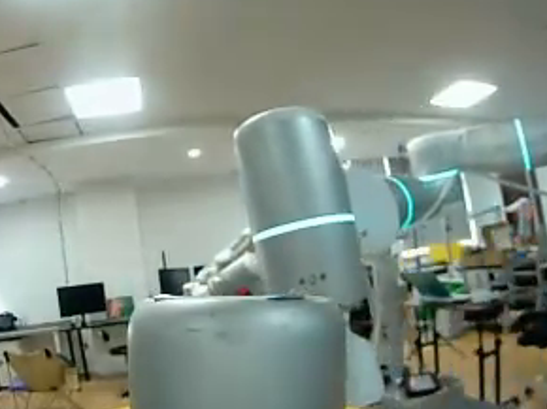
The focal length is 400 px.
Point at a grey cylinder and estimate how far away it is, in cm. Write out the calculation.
Location: (295, 185)
Edges: (250, 221), (348, 199)
Span in pixels = √((348 − 250)² + (221 − 199)²) = 100 px
Real span ≈ 9.0 cm
Depth = focal length × real span / span in pixels = 400 × 9.0 / 100 = 36.0 cm
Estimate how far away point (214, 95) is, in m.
3.373
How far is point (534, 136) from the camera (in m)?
0.571
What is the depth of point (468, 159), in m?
0.669
